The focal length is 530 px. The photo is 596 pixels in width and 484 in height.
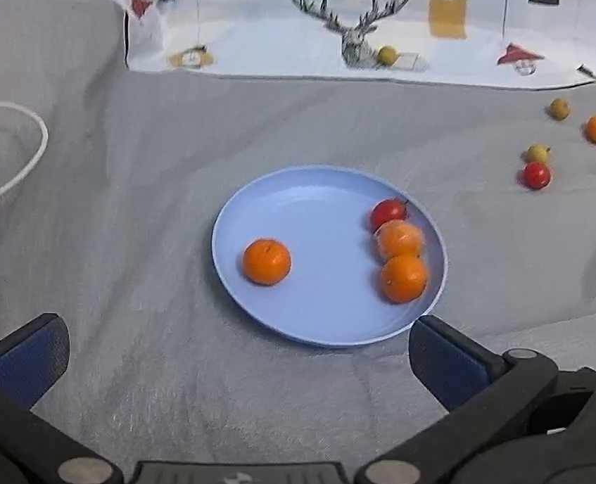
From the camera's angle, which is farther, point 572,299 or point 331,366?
point 572,299

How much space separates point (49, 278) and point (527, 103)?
1.979 feet

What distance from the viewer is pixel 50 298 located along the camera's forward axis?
14.05 inches

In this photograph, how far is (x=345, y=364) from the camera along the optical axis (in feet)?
1.238

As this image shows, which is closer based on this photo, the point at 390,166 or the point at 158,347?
the point at 158,347

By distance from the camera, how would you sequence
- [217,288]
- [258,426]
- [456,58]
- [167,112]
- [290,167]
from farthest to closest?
[456,58]
[167,112]
[290,167]
[217,288]
[258,426]

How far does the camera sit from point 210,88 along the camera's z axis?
610 mm

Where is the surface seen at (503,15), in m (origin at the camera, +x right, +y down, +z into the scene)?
(0.328, -0.341, 0.716)

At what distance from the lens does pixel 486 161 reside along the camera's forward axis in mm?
555

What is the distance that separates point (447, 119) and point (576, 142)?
0.177 m

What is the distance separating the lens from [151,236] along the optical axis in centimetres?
44.7

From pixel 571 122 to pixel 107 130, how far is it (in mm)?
573

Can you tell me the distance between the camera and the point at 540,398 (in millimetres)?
82

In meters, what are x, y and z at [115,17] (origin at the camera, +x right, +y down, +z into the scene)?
(-0.200, -0.248, 0.518)

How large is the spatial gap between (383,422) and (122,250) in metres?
0.256

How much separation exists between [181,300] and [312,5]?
0.511 metres

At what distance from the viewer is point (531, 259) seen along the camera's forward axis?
46.0cm

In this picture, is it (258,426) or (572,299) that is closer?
(258,426)

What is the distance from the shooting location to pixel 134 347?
1.224 feet

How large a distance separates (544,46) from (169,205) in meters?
0.628

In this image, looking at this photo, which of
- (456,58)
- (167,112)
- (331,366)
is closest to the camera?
(331,366)

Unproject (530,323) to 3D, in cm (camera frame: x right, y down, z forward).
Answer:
(19.6, 7.1, 40.6)

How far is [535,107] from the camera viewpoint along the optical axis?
63.1 cm
